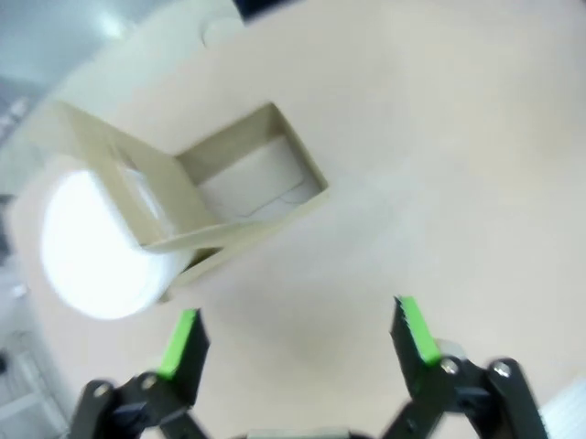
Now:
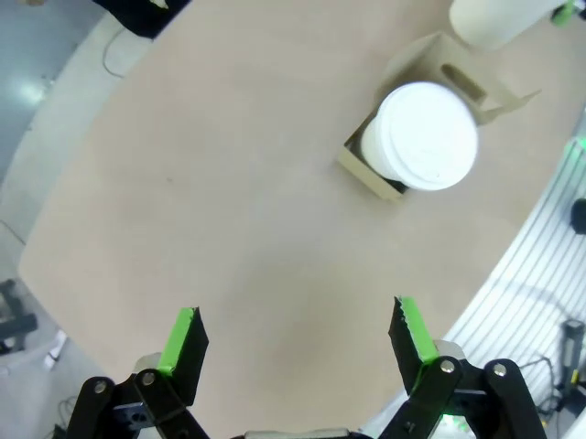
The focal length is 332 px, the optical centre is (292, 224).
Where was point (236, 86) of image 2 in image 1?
[343, 117]
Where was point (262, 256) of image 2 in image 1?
[291, 334]
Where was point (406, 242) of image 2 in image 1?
hidden
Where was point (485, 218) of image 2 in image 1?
[539, 373]
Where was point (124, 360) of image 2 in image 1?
[84, 366]
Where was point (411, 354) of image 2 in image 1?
on the gripper
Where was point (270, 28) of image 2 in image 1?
[406, 66]
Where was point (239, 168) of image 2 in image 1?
[307, 219]
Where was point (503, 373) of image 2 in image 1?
on the gripper
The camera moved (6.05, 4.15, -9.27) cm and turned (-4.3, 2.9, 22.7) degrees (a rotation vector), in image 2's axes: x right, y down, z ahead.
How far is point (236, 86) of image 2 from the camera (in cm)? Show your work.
Same point in image 1: (343, 117)
Lens distortion: too large to triangulate
Estimated depth ≈ 42.2 cm
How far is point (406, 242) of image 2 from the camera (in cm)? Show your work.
Same point in image 1: hidden, so can't triangulate
Estimated depth ≈ 42.3 cm
